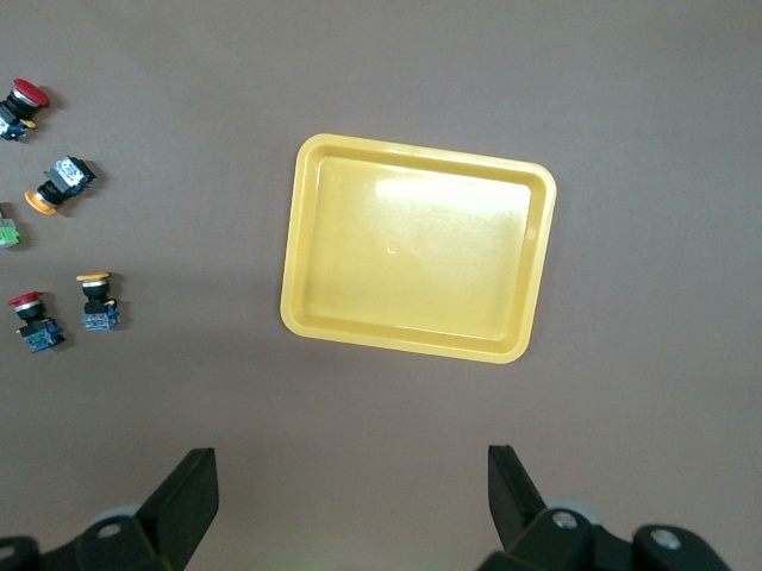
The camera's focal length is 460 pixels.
width across the yellow tray: 333 mm
the yellow buttons located at [61, 186] → the yellow tray located at [418, 263] length: 477 mm
